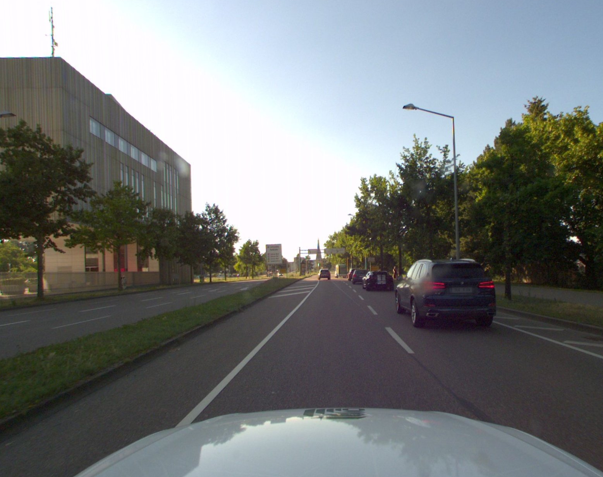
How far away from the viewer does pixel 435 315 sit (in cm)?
813

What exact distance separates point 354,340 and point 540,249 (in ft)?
60.9

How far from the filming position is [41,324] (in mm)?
12995

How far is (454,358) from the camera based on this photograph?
19.6 feet

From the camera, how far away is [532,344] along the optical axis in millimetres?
6804

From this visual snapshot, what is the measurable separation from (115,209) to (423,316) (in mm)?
31851

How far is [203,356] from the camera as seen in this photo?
6.62 metres

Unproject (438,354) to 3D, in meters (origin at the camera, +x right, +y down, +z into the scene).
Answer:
(2.42, 2.01, 6.30)

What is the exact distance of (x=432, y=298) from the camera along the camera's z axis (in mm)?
8213

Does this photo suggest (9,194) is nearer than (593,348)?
No

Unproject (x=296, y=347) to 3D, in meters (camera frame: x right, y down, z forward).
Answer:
(-0.08, 2.08, 7.14)

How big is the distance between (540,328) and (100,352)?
30.3 ft

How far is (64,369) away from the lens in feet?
17.0

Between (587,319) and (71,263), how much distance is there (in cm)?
6802

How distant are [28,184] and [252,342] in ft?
72.7

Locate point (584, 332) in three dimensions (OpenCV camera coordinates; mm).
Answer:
(6319, 2052, 7787)

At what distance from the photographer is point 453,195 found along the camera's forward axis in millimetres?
22310

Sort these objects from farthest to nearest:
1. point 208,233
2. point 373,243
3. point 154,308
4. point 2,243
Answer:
point 208,233 > point 373,243 > point 2,243 > point 154,308

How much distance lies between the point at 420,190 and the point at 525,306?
1318 cm

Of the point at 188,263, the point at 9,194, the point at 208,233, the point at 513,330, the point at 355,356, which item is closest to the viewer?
the point at 355,356

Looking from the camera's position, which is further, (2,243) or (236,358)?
(2,243)

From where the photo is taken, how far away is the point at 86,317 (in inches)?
583

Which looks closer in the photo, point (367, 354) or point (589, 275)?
point (367, 354)
